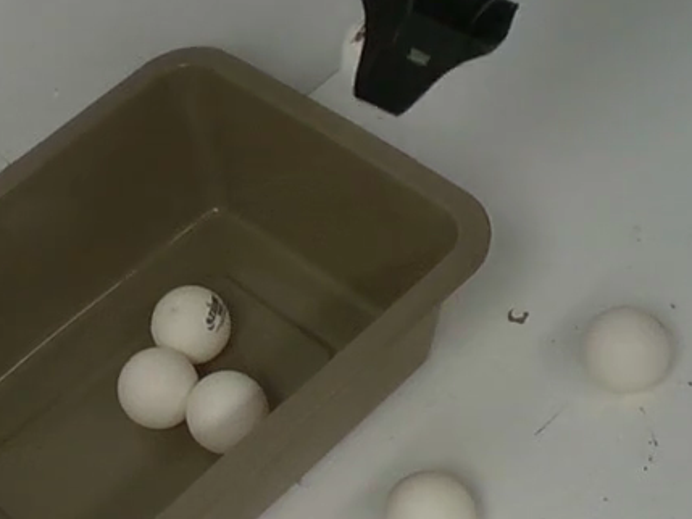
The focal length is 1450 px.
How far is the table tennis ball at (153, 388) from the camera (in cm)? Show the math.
True size ≈ 3.8 cm
Opposite edges: (141, 424), (168, 350)
Size in the image = √((168 − 141)² + (424 − 350)²) = 79 px
Distance from the camera = focal length × true size / size in the image = 1450 × 3.8 / 79 = 69.7 cm
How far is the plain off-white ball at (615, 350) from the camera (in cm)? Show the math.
True size ≈ 3.9 cm
Opposite edges: (584, 350), (673, 350)
Size in the image = 673 − 584 = 89 px
Distance from the camera = focal length × true size / size in the image = 1450 × 3.9 / 89 = 63.5 cm
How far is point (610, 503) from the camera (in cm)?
64.3
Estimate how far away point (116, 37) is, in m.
0.741
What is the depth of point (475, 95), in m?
0.822
